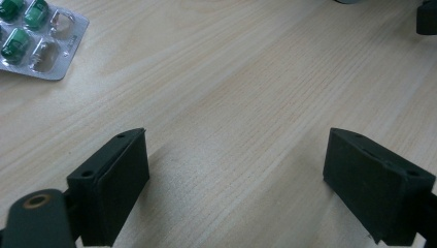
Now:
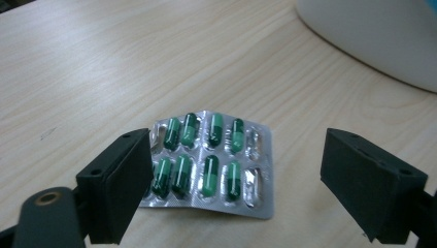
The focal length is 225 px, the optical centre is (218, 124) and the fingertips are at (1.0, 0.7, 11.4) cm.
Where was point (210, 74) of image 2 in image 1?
out of view
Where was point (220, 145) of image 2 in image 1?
[18, 20]
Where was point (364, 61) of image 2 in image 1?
out of view
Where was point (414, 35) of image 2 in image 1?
out of view
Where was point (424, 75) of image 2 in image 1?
out of view
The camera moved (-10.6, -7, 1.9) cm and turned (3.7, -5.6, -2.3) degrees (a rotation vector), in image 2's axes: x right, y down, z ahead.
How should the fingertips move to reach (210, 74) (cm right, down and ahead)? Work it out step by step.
Match in image 1: out of view, so can't triangulate
Depth ≈ 17.9 cm
Right of the camera = (x - centre x) × depth / focal length = (210 - 218) × 17.9 / 225 = -0.6 cm
Down from the camera = (y - centre y) × depth / focal length = (74 - 124) × 17.9 / 225 = -4.0 cm
From the fingertips = (right, down, depth) - fingertips = (-0.6, -4.0, 17.9) - (1.0, 0.7, 11.4) = (-1.6, -4.7, 6.5) cm
Between the fingers? no
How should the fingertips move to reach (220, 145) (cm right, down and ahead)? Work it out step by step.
Match in image 1: (18, 20)
Lens distortion: small
Without the rotation = (18, 20) rotated by (-3.7, 5.6, 2.3) degrees = (62, 37)
Shift in x = 62 - 220 = -158 px
Pixels from centre = 62 - 218 = -156 px
Depth = (focal length × move right - pixels from centre × move ahead) / shift = (225 × (-10.6) - (-156) × 1.9) / (-158) = (-2385 - (-296.4)) / (-158) = -2088.6 / (-158) = 13.2 cm
Right of the camera = (x - centre x) × depth / focal length = (220 - 218) × 13.2 / 225 = 0.1 cm
Down from the camera = (y - centre y) × depth / focal length = (145 - 124) × 13.2 / 225 = 1.2 cm
From the fingertips = (right, down, depth) - fingertips = (0.1, 1.2, 13.2) - (1.0, 0.7, 11.4) = (-0.9, 0.5, 1.8) cm
Between the fingers? no
